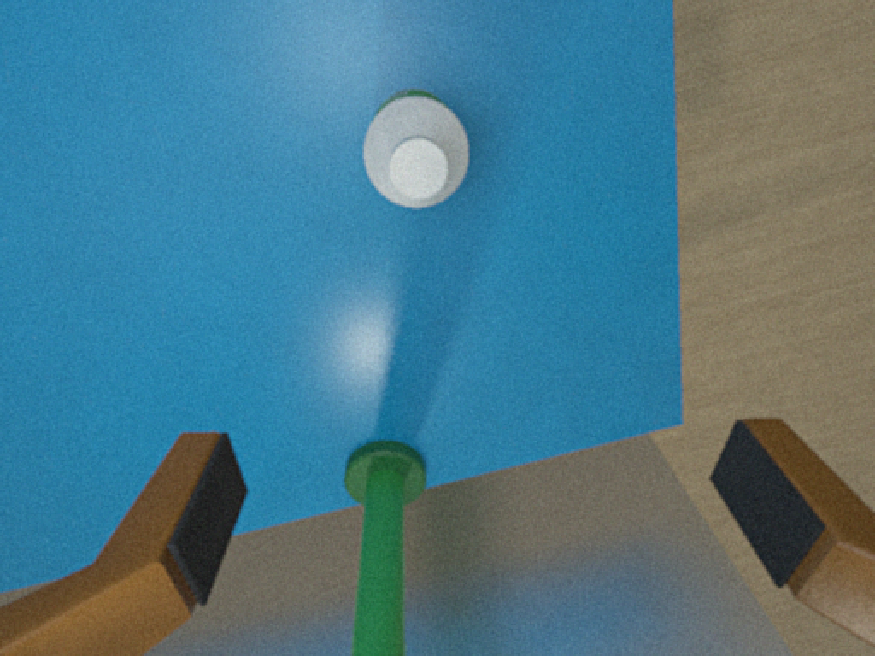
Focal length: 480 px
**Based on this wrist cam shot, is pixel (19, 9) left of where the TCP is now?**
yes

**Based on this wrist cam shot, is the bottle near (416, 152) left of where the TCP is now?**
yes

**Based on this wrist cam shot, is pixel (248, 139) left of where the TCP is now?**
yes

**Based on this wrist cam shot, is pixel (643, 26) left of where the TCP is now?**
no

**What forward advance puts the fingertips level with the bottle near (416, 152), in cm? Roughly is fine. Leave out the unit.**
19

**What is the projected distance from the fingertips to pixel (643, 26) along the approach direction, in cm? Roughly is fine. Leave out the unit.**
33

